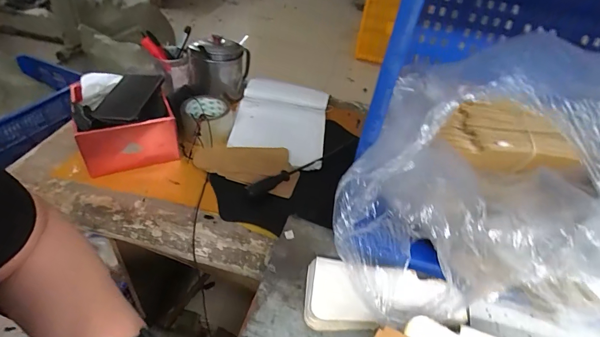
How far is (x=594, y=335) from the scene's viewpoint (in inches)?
16.54

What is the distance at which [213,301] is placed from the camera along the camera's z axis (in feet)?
3.192

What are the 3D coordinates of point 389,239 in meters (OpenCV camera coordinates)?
(0.091, 0.072, 0.356)

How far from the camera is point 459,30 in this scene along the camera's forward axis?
2.135 ft

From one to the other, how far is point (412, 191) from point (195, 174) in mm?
387

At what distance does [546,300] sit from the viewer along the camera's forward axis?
37.8 centimetres

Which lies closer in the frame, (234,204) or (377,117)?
(377,117)

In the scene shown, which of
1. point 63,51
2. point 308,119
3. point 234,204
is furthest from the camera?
point 63,51

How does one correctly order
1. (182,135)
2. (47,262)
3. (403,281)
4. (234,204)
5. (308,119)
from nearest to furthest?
(47,262) < (403,281) < (234,204) < (182,135) < (308,119)

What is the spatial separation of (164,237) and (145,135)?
18.5 centimetres

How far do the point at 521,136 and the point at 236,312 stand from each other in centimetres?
79.0

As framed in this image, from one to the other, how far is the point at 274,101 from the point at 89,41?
5.517ft

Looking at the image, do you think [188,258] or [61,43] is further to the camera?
[61,43]

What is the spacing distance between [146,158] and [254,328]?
0.403 metres

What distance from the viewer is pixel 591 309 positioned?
1.182 ft

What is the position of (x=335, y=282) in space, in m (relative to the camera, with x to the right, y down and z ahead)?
(0.043, 0.137, 0.421)

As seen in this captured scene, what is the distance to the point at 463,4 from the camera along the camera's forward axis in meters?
0.623

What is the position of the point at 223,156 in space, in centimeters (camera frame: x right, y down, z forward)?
(-14.9, -2.4, 68.5)

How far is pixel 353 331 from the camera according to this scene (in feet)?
1.309

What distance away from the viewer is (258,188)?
615 millimetres

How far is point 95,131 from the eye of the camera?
57.2 cm

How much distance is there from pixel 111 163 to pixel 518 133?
652mm

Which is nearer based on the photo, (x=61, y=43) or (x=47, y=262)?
(x=47, y=262)
